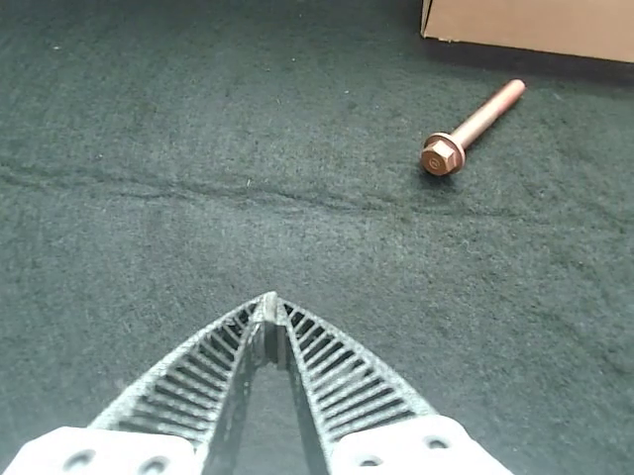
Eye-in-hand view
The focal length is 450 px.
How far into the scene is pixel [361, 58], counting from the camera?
Around 329 millimeters
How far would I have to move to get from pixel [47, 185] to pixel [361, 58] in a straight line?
Around 227 millimeters
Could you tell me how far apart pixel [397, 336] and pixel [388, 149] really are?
Around 121 millimeters
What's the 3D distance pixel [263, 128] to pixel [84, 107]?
Around 127 millimeters
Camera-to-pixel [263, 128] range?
Around 295 millimeters
